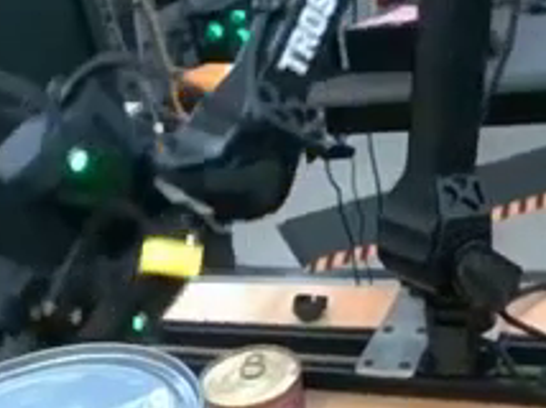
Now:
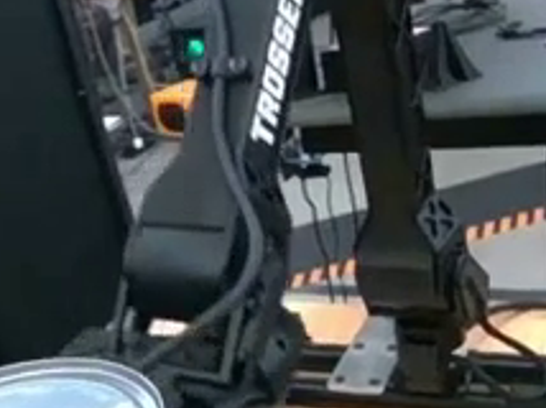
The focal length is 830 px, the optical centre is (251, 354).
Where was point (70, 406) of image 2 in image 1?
[104, 393]
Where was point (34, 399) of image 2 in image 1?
[67, 385]
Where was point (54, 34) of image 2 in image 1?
[74, 19]
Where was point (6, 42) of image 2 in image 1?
[26, 27]
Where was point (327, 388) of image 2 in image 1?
[355, 372]
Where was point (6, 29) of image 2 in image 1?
[25, 15]
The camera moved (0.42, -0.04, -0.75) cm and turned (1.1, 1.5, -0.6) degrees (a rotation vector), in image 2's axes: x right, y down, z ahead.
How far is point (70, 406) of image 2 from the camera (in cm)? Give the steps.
Same point in image 1: (104, 393)
Lens distortion: small
Without the rotation = (104, 393) rotated by (-1.1, -1.5, 0.6) degrees = (81, 408)
Shift in x = 81 − 70 = 11 px
Pixels from centre = 81 − 251 = -170 px
Depth = (focal length × move right − pixels from centre × move ahead) ÷ shift = (830 × 0.42 − (-170) × (-0.75)) ÷ 11 = (348.6 − 127.5) ÷ 11 = 221.1 ÷ 11 = 20.1 cm
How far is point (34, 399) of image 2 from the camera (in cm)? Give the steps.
Same point in image 1: (67, 385)
Lens distortion: small
Without the rotation = (67, 385) rotated by (-1.1, -1.5, 0.6) degrees = (43, 399)
Shift in x = 43 − 34 = 9 px, too small to triangulate
Depth ≈ 20.9 cm
